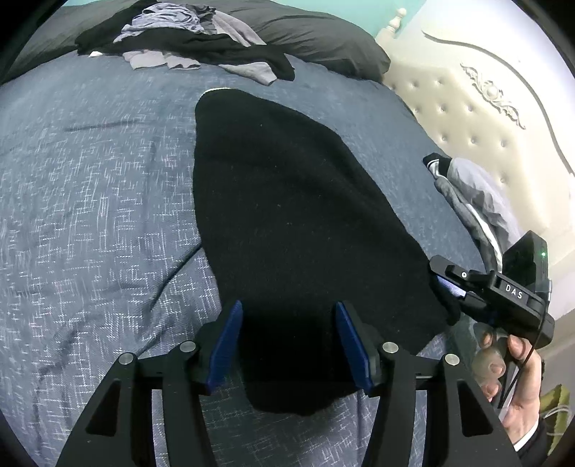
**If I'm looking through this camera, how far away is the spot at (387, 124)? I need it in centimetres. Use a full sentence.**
Along the camera's viewing axis, the spot at (387, 124) is 55.9 cm out.

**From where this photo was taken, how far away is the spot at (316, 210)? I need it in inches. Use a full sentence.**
Along the camera's viewing axis, the spot at (316, 210) is 7.7 in out.

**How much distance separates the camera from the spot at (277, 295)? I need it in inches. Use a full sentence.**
Measured from the camera, the spot at (277, 295) is 6.0 in away.

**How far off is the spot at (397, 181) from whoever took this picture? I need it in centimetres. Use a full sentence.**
From the viewpoint of this photo, the spot at (397, 181) is 37.6 cm away.

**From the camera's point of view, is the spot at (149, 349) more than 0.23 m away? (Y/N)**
N

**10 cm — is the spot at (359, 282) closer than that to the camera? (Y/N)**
N

